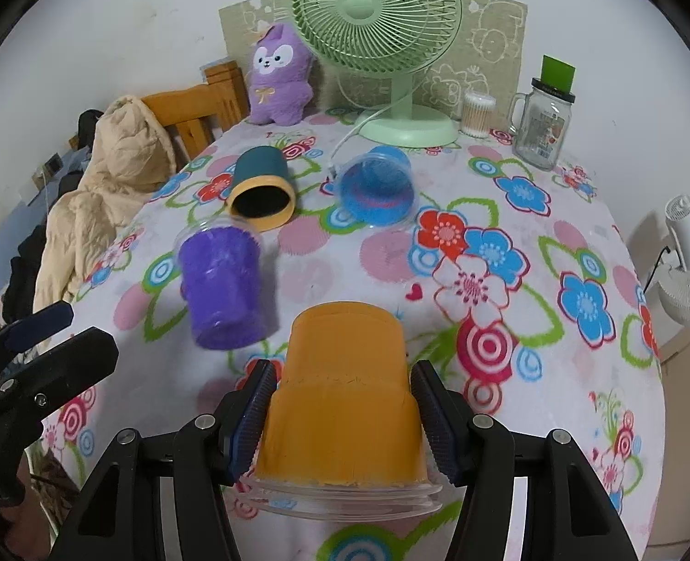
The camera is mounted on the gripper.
<question>Give me the range from the camera to point column 501, row 411.</question>
<answer>15.7 centimetres</answer>
<question>Estimate how far from the lens point column 292, row 70 is.</question>
<answer>39.4 centimetres</answer>
<question>What is the depth value of point column 536, row 279?</question>
<answer>22.0 centimetres</answer>
<question>What's the z-distance of point column 416, row 142 from the camera?</question>
<answer>37.3 centimetres</answer>
<question>Judging by depth only, is point column 371, row 293 nearer to the viewer than point column 133, row 144?</question>
<answer>Yes</answer>
<question>How long would a straight line from point column 292, row 70 to point column 501, row 411 be?</question>
<answer>55.8 centimetres</answer>
<question>What's the range from the camera to point column 359, row 232?</question>
<answer>26.8 centimetres</answer>
